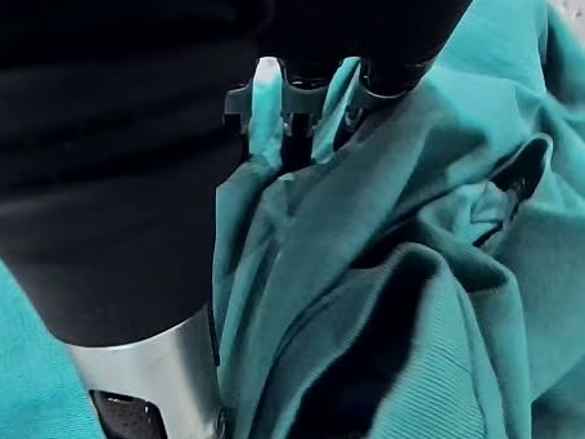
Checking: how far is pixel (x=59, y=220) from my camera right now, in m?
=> 0.047
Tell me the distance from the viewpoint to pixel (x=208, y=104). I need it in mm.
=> 56
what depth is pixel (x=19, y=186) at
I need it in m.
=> 0.046
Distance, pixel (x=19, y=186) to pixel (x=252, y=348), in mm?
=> 60
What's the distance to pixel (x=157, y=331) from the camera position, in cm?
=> 5.8
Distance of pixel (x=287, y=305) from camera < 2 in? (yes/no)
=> No.
